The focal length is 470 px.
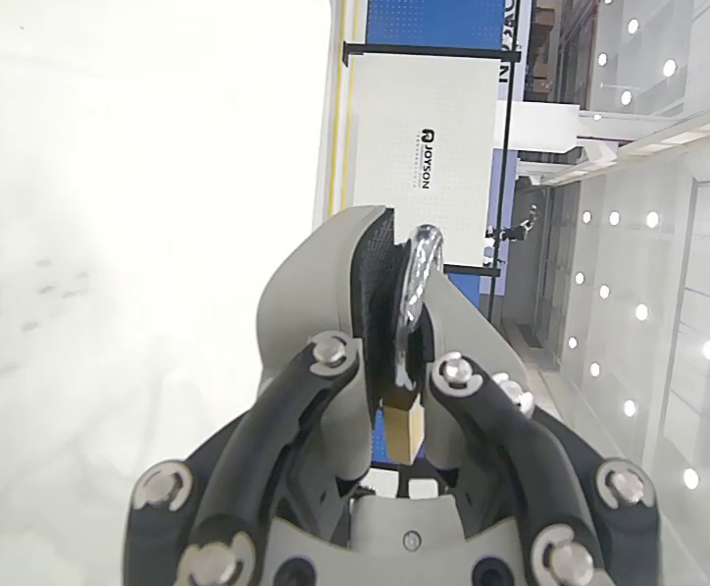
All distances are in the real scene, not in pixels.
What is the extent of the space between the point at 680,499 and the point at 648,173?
195.27 inches

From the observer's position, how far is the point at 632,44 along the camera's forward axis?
21.860 feet

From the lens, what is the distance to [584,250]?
827.8cm

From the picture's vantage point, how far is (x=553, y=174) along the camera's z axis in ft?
27.804

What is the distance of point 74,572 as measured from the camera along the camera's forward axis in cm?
30.9

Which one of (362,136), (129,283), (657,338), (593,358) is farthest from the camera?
(593,358)

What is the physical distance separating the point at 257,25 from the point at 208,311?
26.1 cm

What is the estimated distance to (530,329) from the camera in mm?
9303

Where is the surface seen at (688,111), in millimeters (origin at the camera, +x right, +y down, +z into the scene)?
(4454, -2408, 5574)

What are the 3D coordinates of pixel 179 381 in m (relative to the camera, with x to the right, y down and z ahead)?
(-0.140, 0.071, 0.398)

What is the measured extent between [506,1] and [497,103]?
64.9cm

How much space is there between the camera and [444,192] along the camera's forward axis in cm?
314.9

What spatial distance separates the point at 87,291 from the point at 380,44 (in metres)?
3.263

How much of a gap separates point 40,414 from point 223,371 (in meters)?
0.219

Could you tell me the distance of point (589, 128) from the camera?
6887 millimetres

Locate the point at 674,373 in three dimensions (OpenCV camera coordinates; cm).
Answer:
(485.5, 125.6, 669.5)

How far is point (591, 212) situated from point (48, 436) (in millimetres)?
9089

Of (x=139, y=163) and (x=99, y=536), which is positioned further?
(x=99, y=536)

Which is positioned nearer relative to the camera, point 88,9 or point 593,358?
point 88,9

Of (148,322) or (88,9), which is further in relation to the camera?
(148,322)

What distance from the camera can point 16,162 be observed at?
0.217 metres

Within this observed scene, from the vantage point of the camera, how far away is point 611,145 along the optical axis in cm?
703.4

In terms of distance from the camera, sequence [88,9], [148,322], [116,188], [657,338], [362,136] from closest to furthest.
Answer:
1. [88,9]
2. [116,188]
3. [148,322]
4. [362,136]
5. [657,338]
